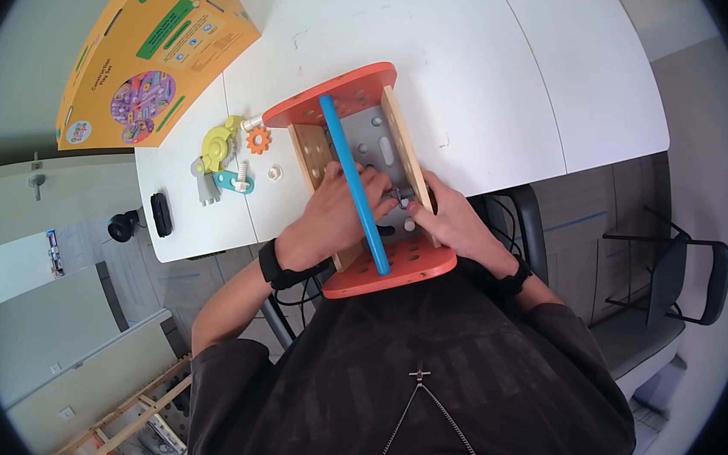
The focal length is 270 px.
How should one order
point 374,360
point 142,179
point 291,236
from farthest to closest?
point 142,179
point 291,236
point 374,360

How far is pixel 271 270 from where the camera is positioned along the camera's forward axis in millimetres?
293

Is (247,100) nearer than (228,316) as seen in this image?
No

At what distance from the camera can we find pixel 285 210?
1.576 feet

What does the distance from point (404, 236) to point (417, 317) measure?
0.434 feet

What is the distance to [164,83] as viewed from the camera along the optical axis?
13.64 inches

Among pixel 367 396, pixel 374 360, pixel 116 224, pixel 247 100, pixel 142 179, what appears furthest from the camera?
pixel 116 224

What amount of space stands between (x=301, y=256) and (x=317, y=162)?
5.99 inches

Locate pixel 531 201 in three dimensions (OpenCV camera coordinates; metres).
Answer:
(0.288, -0.041, 0.388)

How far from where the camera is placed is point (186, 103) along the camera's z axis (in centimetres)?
45.0

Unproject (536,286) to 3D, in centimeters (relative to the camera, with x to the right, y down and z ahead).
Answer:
(25.0, 8.8, 31.8)

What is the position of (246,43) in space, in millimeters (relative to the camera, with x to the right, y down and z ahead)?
(-241, -377, 406)

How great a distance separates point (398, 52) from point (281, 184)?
319 millimetres

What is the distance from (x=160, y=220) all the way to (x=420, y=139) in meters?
0.655

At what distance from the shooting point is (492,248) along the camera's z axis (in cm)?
32.2

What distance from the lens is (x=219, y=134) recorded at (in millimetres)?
434

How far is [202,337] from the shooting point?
0.306 m

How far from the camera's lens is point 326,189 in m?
0.341

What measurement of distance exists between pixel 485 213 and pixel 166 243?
841 mm

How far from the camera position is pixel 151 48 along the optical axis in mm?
248

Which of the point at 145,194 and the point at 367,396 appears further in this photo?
the point at 145,194

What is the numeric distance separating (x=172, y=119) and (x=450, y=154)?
24.22 inches

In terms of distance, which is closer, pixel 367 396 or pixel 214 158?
pixel 367 396
